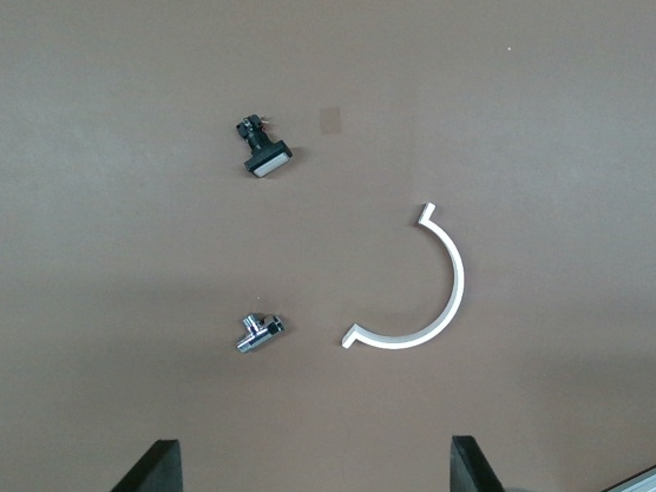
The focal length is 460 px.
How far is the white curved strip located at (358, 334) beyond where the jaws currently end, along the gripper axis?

About 0.369 m along the axis.

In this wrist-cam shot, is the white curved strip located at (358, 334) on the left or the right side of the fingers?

The white curved strip located at (358, 334)? right.

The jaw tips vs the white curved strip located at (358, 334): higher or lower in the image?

In the image, the jaw tips appear lower than the white curved strip located at (358, 334).

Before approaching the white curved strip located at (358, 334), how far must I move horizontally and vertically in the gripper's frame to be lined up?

You'd move 0.023 m to the right and 0.039 m down.

